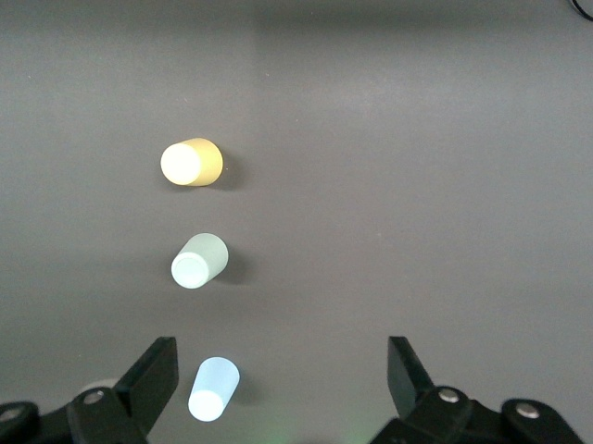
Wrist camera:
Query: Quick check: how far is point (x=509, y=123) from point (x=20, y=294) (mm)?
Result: 867 millimeters
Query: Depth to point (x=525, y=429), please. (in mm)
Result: 89 millimeters
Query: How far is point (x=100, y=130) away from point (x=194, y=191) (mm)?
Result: 175 millimeters
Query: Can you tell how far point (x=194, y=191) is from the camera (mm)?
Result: 583 millimeters
